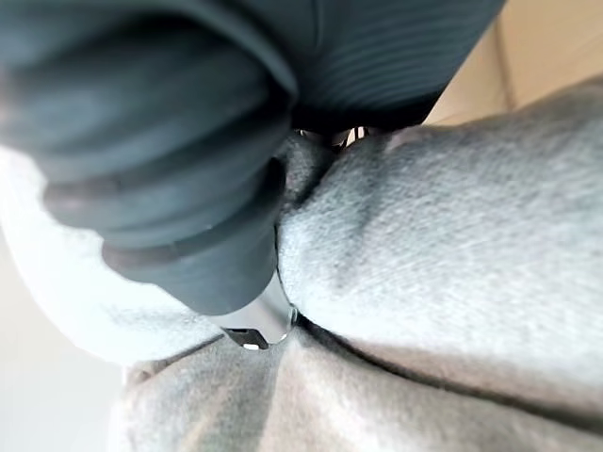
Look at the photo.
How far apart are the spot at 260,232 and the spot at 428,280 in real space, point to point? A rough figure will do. around 4 centimeters
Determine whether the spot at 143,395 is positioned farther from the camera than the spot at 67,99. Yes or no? yes
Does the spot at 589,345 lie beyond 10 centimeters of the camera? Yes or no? no
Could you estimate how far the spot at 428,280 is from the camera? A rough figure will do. around 7 centimeters
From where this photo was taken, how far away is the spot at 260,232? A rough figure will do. around 7 centimeters
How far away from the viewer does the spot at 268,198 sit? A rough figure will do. around 7 centimeters
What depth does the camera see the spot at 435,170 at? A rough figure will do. around 7 centimeters
